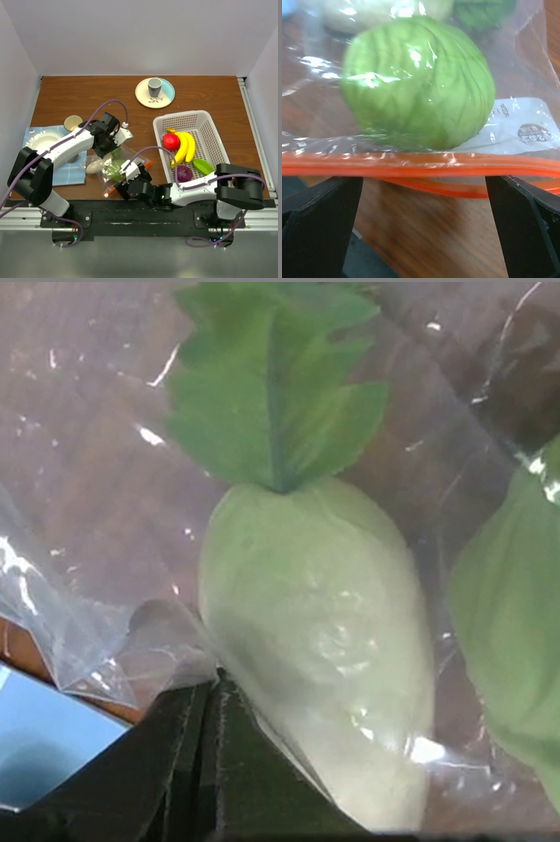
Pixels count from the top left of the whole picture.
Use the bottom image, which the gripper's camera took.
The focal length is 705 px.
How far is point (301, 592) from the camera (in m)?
0.133
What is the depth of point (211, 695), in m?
0.128
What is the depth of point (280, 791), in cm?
8.7
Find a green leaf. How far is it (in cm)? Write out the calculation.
Position in the image: (278, 393)
Endpoints: (197, 329), (369, 341)
Apparent size = √((369 - 197)² + (341 - 329)²) = 172 px
True size ≈ 3.4 cm
Distance from the camera = focal length · true size / apparent size = 705 · 3.4 / 172 = 13.9 cm
